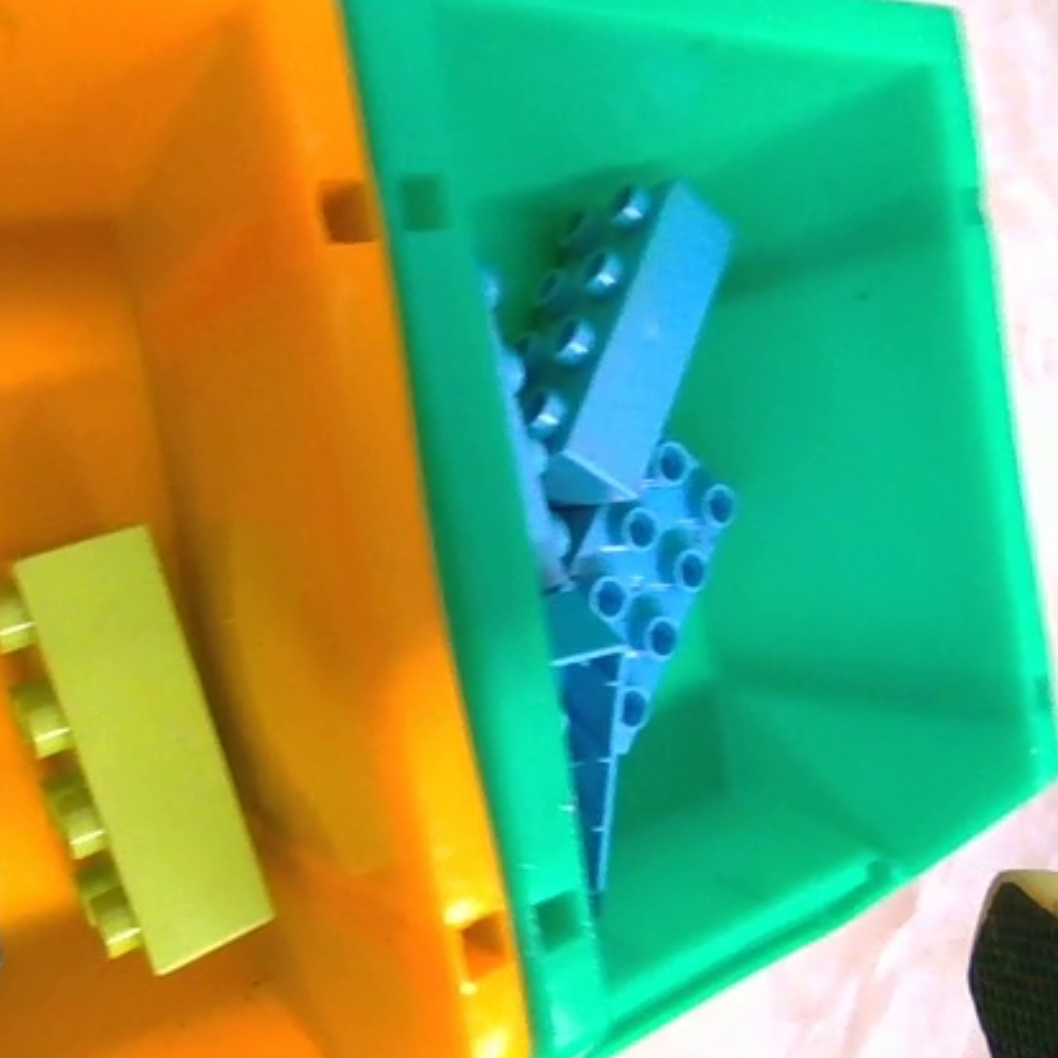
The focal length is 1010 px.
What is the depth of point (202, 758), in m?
0.149
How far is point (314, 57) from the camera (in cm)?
11.4
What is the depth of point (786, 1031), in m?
0.258
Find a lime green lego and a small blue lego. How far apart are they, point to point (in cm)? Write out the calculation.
Lime green lego: at (115, 717), depth ≈ 14.3 cm
Small blue lego: at (625, 299), depth ≈ 19.2 cm
Difference across the image ≈ 10.8 cm
Depth difference = 19.2 - 14.3 = 4.9 cm
Total distance = sqrt(difference across the image^2 + depth difference^2) = sqrt(10.8^2 + 4.9^2) = 11.9 cm
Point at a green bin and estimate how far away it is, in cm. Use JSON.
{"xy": [852, 717], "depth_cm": 21.2}
